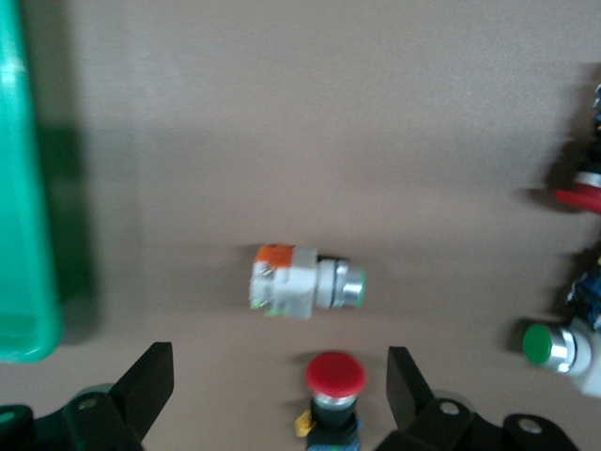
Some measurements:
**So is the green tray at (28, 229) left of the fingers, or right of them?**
Left, no doubt.

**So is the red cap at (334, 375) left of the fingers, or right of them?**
Right, no doubt.

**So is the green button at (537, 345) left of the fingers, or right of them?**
Right, no doubt.

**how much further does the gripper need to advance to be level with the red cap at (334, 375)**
2.4 inches ahead.

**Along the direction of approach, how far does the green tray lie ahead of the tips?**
That'd be 1.7 inches.

